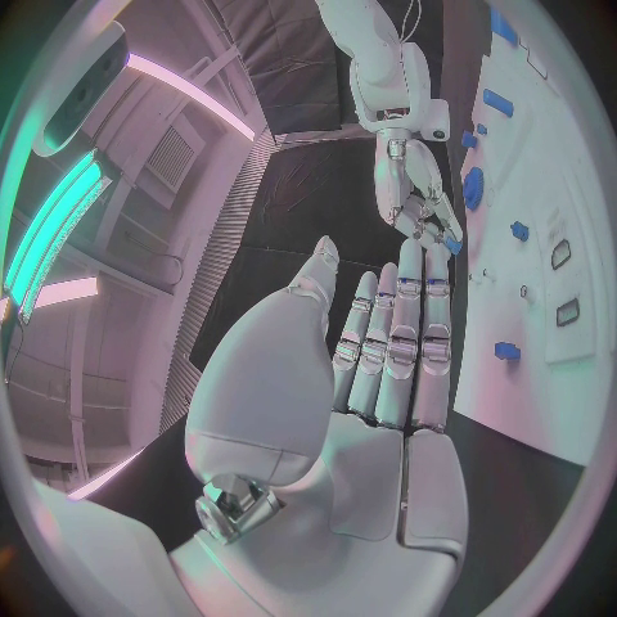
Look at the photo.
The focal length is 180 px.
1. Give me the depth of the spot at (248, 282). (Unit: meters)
1.017 m
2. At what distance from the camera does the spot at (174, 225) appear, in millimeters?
1538 mm
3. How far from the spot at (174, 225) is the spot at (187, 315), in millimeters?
964 mm
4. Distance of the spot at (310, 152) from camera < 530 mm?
nope
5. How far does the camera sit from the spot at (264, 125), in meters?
1.600 m
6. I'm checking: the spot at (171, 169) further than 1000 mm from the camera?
yep
